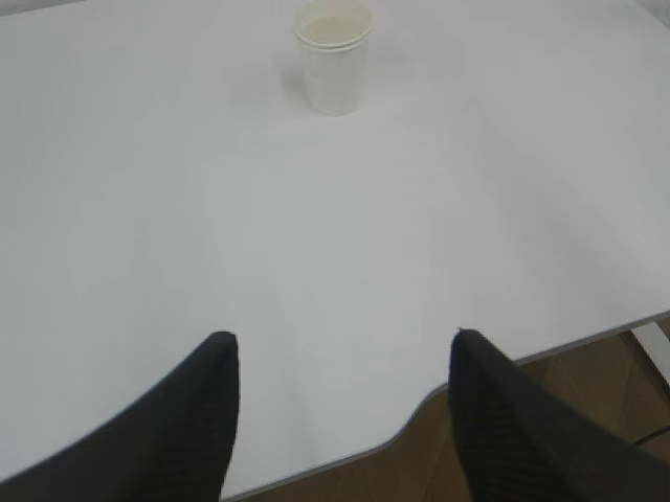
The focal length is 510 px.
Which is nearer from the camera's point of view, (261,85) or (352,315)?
(352,315)

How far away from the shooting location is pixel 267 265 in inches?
15.47

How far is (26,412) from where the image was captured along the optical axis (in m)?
0.335

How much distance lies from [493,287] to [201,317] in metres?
0.213

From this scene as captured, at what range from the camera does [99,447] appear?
0.245ft

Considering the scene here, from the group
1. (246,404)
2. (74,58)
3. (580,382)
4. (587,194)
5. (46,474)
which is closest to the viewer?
(46,474)

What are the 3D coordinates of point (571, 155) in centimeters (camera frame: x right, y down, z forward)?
(20.4, -6.8, 44.9)

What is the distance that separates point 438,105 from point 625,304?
238 mm

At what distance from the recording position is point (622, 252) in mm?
393

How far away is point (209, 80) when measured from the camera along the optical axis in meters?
0.520

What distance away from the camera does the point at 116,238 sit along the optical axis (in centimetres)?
41.0

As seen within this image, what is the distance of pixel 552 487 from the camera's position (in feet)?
0.238

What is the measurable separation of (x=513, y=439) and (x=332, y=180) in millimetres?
365

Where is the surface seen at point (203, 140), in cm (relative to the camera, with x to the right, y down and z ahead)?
(-12.0, -8.5, 47.1)

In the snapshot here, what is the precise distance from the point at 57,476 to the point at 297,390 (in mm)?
279

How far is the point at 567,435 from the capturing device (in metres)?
0.078

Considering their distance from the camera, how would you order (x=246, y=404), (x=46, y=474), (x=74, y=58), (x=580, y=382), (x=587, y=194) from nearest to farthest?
(x=46, y=474), (x=246, y=404), (x=587, y=194), (x=74, y=58), (x=580, y=382)

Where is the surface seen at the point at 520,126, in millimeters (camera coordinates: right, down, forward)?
(169, -98, 471)

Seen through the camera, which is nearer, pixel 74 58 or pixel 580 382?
pixel 74 58

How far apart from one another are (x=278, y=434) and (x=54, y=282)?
0.677 ft

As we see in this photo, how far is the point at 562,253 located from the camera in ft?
1.289

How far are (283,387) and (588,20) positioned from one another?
1.653 feet

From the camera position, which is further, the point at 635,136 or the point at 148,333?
the point at 635,136
